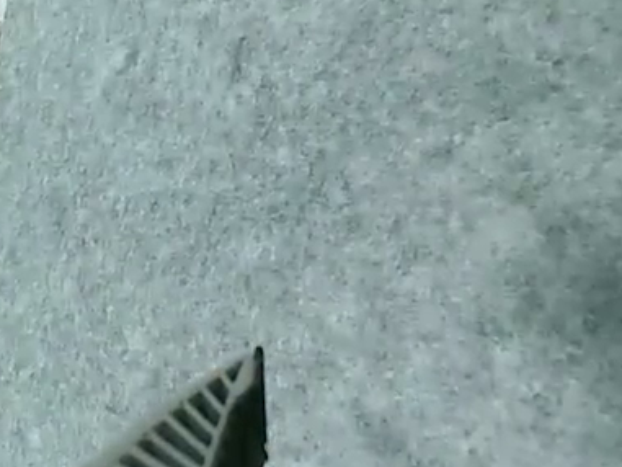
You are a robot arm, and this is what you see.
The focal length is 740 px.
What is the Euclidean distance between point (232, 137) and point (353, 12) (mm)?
59 mm
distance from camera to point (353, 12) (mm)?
220 mm
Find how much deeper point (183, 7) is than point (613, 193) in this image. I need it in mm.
136 mm
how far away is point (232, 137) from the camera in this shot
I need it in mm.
249 mm
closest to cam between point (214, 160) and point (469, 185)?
point (469, 185)
